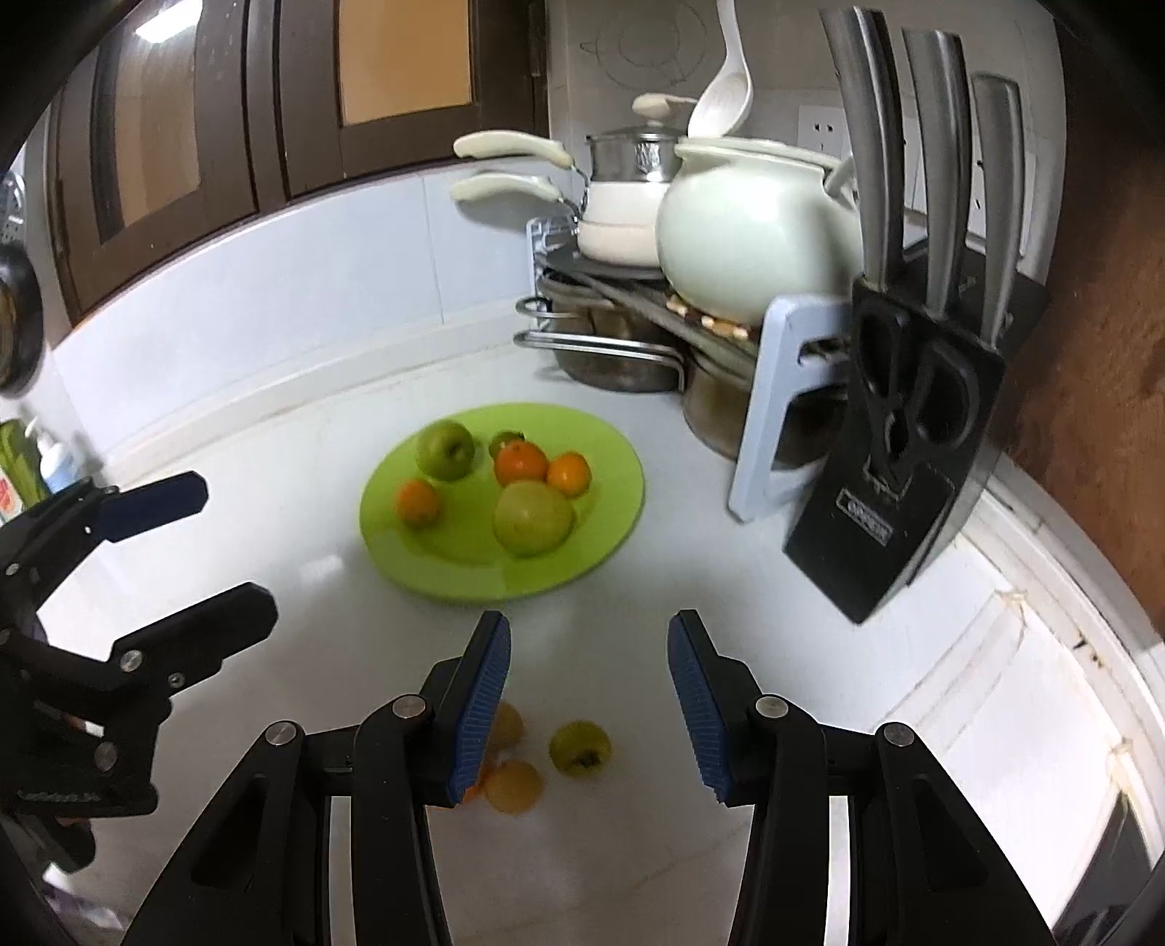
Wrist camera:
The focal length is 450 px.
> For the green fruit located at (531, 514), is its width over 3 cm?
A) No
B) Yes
B) Yes
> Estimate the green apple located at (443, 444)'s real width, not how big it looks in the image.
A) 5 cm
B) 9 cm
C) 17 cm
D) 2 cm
A) 5 cm
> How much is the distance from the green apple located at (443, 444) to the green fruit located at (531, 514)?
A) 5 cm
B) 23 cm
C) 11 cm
C) 11 cm
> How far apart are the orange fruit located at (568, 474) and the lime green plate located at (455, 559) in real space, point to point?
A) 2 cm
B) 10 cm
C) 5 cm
B) 10 cm
